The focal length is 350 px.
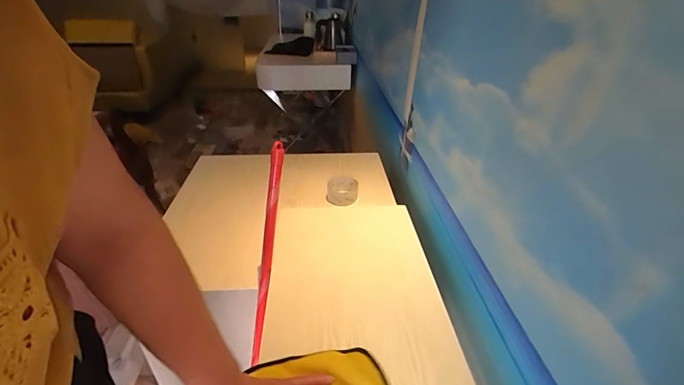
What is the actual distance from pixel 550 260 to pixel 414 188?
0.590m

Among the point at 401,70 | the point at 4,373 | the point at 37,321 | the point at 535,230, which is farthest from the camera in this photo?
the point at 401,70

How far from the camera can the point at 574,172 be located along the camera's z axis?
0.369 meters

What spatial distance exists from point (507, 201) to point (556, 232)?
0.110 meters

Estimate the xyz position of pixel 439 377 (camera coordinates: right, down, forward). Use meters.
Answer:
(0.132, 0.250, 0.472)

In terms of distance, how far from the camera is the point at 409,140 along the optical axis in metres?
1.050

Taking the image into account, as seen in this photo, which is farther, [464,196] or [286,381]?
[464,196]

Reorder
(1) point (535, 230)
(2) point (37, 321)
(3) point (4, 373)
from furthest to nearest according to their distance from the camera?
(1) point (535, 230), (2) point (37, 321), (3) point (4, 373)

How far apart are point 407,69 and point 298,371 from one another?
88.4 cm

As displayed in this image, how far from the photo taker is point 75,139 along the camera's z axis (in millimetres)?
235

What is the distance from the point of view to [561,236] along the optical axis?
0.382m

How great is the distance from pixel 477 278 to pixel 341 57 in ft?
7.532

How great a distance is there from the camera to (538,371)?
1.415 ft

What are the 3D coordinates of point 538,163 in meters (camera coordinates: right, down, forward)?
(0.237, -0.035, 0.423)

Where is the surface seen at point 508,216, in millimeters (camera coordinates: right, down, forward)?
(234, 33, 492)

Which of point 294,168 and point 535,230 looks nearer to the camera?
point 535,230

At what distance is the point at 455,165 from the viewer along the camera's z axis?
0.699 meters

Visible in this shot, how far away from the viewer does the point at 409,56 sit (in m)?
1.014

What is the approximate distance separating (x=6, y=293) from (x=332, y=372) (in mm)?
386

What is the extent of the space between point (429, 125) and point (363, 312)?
1.568 ft

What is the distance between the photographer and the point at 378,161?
3.808ft

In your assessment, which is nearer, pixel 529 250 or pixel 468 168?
pixel 529 250

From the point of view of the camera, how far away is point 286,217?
0.831 m
